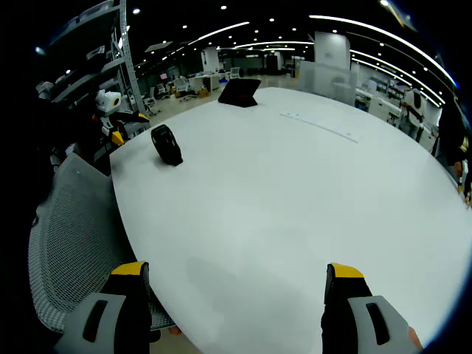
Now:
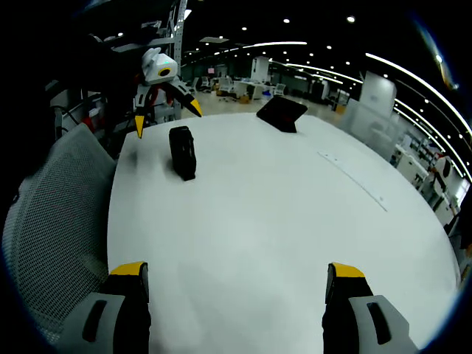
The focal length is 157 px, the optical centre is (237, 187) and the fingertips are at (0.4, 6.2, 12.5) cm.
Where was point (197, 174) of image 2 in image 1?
[183, 158]
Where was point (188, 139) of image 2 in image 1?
[168, 132]
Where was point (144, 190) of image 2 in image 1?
[142, 187]
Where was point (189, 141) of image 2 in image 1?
[170, 134]
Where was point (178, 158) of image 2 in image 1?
[163, 151]
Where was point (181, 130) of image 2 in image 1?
[161, 129]
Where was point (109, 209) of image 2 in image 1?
[120, 214]
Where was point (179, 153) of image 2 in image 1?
[164, 146]
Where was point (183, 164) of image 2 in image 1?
[170, 153]
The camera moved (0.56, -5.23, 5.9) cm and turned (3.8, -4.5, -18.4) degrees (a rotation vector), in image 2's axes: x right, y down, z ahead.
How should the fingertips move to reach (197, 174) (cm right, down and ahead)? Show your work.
In image 1: (183, 158)
Lens distortion: too large to triangulate
Depth by eye: about 31.4 cm
Right of the camera: about -8.3 cm
Down from the camera: about -2.7 cm
Offset = (right, down, depth) - fingertips = (-8.3, -2.7, 31.4) - (0.4, 6.2, 12.5) = (-8.7, -8.9, 18.9) cm
Is that point where the fingertips would close? no
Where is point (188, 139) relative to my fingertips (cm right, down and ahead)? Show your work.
In image 1: (168, 132)
Lens distortion: too large to triangulate
Depth by eye: about 28.4 cm
Right of the camera: about -9.6 cm
Down from the camera: about -9.4 cm
Offset = (right, down, depth) - fingertips = (-9.6, -9.4, 28.4) - (0.4, 6.2, 12.5) = (-10.0, -15.6, 15.9) cm
Is that point where the fingertips would close? no
